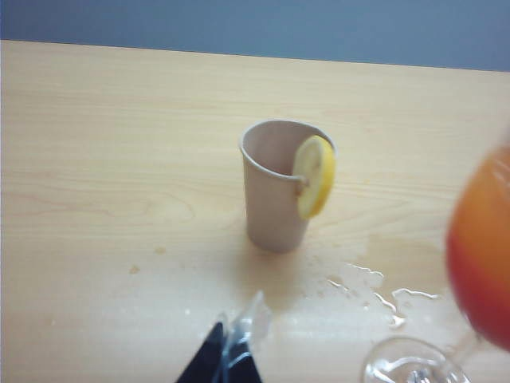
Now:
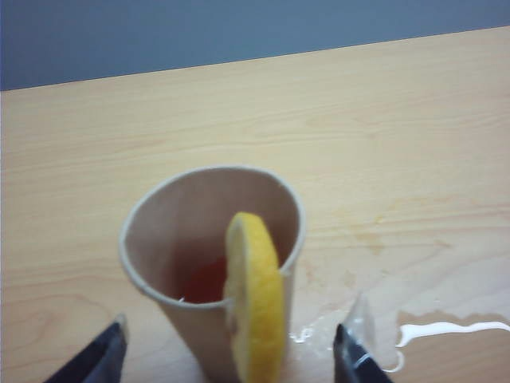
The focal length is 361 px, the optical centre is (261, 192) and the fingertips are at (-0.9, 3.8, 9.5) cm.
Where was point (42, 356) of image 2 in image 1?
[149, 221]
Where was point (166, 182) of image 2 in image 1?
[258, 123]
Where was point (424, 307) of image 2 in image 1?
[386, 230]
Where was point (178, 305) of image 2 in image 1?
[270, 173]
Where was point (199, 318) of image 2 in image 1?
[278, 187]
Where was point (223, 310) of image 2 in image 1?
[297, 180]
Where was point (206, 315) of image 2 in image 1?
[284, 184]
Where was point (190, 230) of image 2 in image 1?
[261, 155]
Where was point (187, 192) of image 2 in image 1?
[267, 132]
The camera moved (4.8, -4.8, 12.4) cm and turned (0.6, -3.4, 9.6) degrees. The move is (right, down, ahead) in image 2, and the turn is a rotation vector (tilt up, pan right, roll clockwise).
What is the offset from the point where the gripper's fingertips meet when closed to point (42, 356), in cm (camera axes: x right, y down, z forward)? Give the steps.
In image 1: (149, 221)
Lens distortion: small
Corrected for the turn = (149, 221) rotated by (-0.6, 3.4, -9.6) degrees = (178, 241)
Disparity in x = 178 - 42 = 136 px
Pixels from centre = 178 - 261 = -83 px
Depth = (focal length * move right - pixels from centre * move ahead) / disparity = (361 * 4.8 - (-83) * 12.4) / 136 = (1732.8 - (-1029.2)) / 136 = 2762 / 136 = 20.3 cm
Right of the camera = (x - centre x) * depth / focal length = (42 - 261) * 20.3 / 361 = -12.3 cm
Down from the camera = (y - centre y) * depth / focal length = (356 - 192) * 20.3 / 361 = 9.2 cm
Offset = (right, down, depth) - fingertips = (-12.3, 9.2, 20.3) - (-0.9, 3.8, 9.5) = (-11.4, 5.4, 10.8) cm
Between the fingers? no
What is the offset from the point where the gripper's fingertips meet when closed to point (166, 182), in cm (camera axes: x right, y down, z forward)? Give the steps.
In image 1: (258, 123)
Lens distortion: small
Corrected for the turn = (258, 123) rotated by (-0.6, 3.4, -9.6) degrees = (268, 127)
Disparity in x = 268 - 166 = 102 px
Pixels from centre = 268 - 261 = 7 px
Depth = (focal length * move right - pixels from centre * move ahead) / disparity = (361 * 4.8 - 7 * 12.4) / 102 = (1732.8 - 86.8) / 102 = 1646 / 102 = 16.1 cm
Right of the camera = (x - centre x) * depth / focal length = (166 - 261) * 16.1 / 361 = -4.2 cm
Down from the camera = (y - centre y) * depth / focal length = (182 - 192) * 16.1 / 361 = -0.4 cm
Offset = (right, down, depth) - fingertips = (-4.2, -0.4, 16.1) - (-0.9, 3.8, 9.5) = (-3.3, -4.2, 6.6) cm
Between the fingers? no
